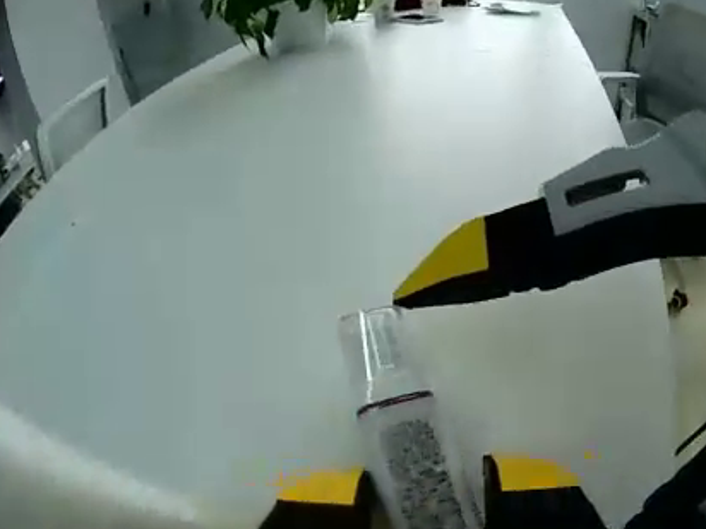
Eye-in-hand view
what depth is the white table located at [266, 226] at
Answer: About 24.1 cm
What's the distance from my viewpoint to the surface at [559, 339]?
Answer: About 13.7 cm
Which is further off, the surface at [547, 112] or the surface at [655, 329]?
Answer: The surface at [547, 112]
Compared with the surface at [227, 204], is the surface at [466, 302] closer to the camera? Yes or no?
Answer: Yes
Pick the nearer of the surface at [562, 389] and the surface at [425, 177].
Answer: The surface at [562, 389]
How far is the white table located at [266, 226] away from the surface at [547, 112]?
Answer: About 27.3 cm
